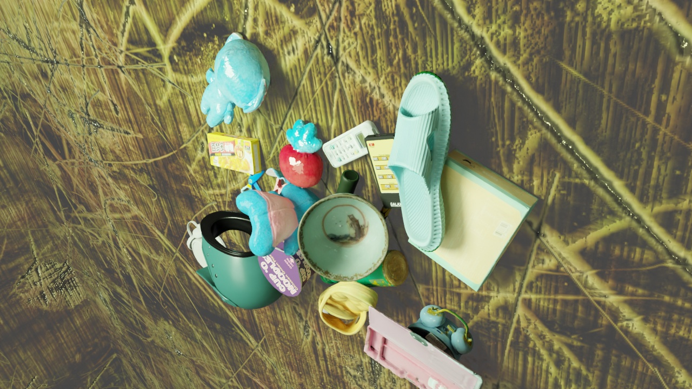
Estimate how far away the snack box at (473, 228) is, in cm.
77.3
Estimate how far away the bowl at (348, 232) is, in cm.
89.5
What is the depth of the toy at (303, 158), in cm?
94.1
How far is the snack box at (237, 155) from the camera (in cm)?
109.8
